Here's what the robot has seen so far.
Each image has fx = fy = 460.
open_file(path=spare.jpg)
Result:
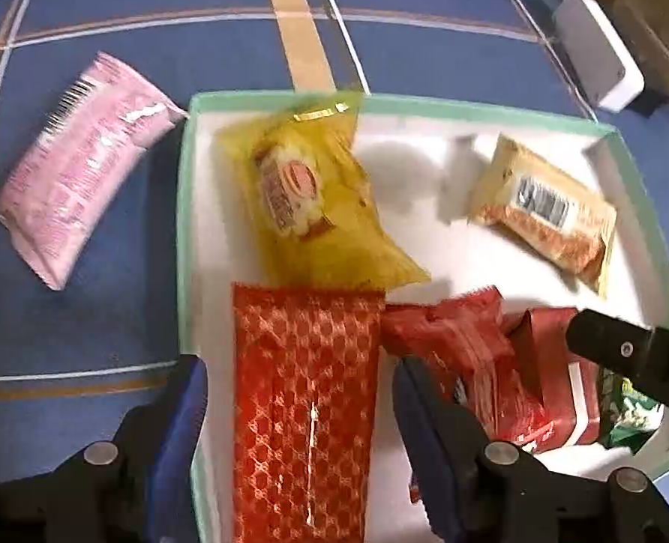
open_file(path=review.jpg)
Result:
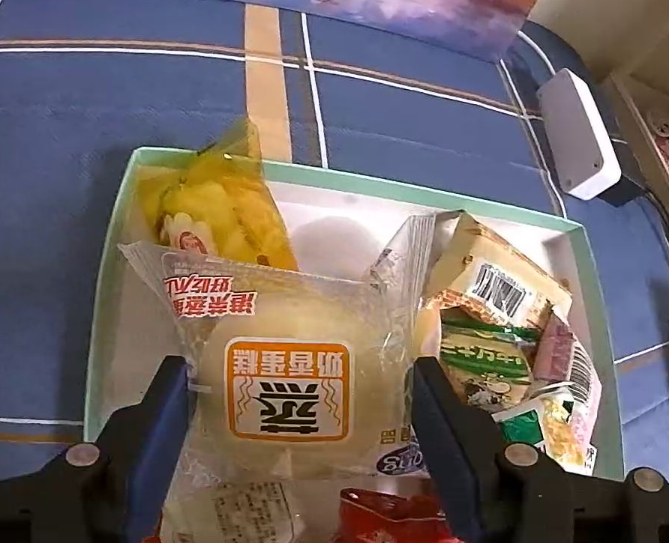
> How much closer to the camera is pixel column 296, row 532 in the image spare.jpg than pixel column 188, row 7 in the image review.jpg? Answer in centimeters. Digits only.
11.9
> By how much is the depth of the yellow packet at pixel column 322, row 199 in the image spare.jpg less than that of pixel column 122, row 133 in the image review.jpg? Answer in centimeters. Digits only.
4.5
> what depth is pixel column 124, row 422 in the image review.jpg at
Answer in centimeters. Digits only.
8.4
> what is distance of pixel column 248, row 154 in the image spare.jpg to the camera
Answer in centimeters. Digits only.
19.5
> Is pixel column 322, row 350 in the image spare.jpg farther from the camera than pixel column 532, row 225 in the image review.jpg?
nope
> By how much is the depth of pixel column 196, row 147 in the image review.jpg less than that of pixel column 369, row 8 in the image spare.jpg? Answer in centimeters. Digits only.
6.9
